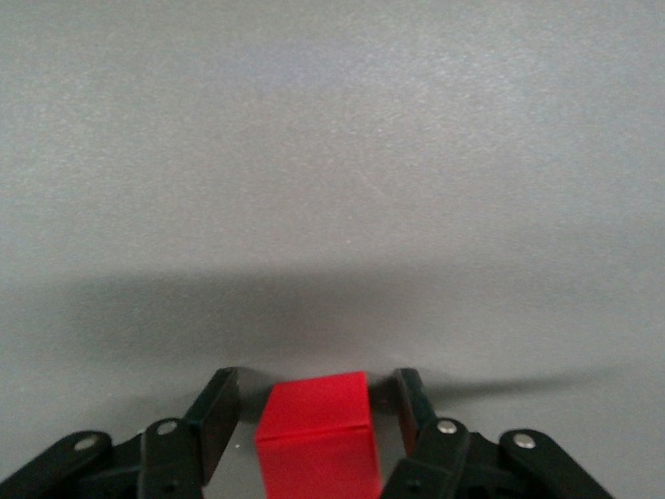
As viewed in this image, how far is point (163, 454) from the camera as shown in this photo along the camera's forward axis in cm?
10.0

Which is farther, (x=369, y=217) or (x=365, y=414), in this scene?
(x=369, y=217)

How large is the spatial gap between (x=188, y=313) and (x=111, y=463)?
0.052m

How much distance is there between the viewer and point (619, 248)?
14.2 cm

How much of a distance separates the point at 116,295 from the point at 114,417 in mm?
47

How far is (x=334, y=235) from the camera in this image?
0.142 m

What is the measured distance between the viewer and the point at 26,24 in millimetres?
136

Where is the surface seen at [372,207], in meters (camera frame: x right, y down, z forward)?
(0.013, -0.015, 0.141)

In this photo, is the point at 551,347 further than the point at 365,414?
Yes

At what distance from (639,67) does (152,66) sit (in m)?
0.166

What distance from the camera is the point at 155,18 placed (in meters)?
0.135

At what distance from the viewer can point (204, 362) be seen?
0.147 meters

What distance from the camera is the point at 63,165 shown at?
5.52 inches

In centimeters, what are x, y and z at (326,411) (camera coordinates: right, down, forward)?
(-0.3, 5.0, 12.4)

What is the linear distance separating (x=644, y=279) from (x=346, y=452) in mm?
121

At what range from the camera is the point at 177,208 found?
0.141m

